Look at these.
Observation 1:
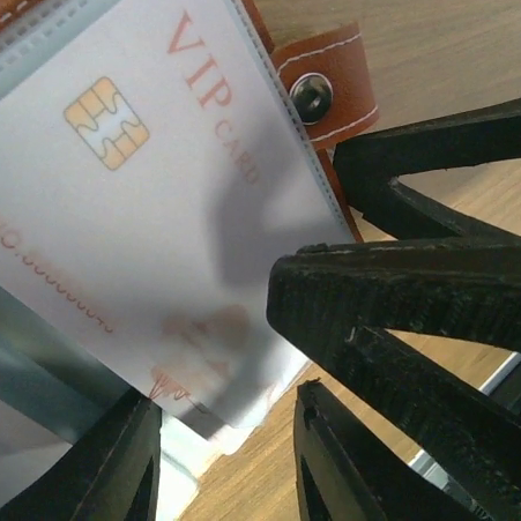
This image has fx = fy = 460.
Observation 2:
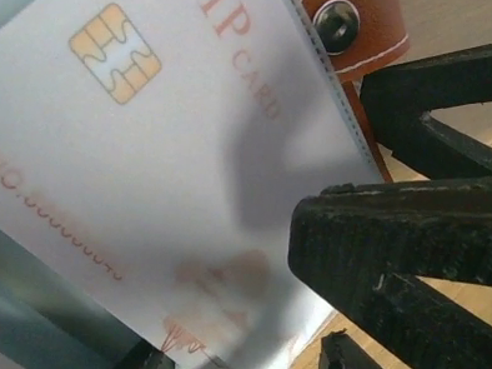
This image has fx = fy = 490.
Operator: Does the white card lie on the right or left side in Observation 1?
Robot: Left
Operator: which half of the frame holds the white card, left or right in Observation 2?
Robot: Left
